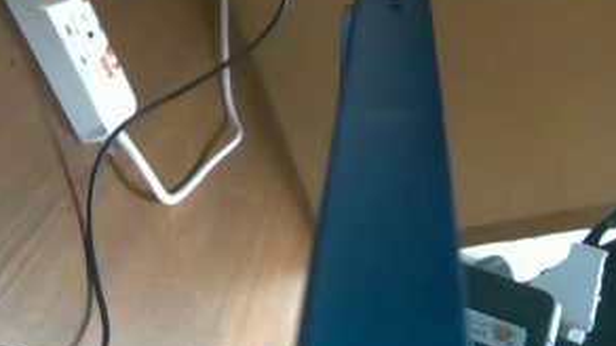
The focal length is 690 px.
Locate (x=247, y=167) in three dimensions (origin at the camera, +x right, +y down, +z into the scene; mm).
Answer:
(-67, -7, 809)

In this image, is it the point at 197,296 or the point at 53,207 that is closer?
the point at 53,207

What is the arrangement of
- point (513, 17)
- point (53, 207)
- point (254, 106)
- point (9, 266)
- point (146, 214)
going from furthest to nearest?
1. point (254, 106)
2. point (513, 17)
3. point (146, 214)
4. point (53, 207)
5. point (9, 266)

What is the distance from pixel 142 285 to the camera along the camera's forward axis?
1.828 feet

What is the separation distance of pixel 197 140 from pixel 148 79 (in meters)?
0.092

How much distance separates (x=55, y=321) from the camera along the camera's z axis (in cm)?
45.7

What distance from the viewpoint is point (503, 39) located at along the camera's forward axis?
0.833m

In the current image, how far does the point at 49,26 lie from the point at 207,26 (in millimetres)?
317

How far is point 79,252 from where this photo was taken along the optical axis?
0.493m

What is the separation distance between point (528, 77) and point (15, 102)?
0.615 metres

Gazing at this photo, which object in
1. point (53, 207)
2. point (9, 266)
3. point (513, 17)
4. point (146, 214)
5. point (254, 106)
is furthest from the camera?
point (254, 106)

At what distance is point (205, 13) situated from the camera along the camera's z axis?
787 mm

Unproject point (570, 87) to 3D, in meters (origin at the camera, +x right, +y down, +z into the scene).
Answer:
(0.340, -0.111, 0.849)

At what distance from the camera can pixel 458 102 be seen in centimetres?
89.0

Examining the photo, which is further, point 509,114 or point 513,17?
point 509,114

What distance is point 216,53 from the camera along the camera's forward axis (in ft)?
2.586

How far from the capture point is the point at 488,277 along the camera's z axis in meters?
0.180

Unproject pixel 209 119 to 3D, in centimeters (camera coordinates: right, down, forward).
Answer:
(-10.1, -5.7, 74.3)

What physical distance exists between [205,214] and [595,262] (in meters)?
0.522

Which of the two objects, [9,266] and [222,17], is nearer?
[9,266]

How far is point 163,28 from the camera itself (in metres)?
0.678

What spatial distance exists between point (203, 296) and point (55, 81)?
241mm

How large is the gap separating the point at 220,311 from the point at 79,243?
0.206 metres
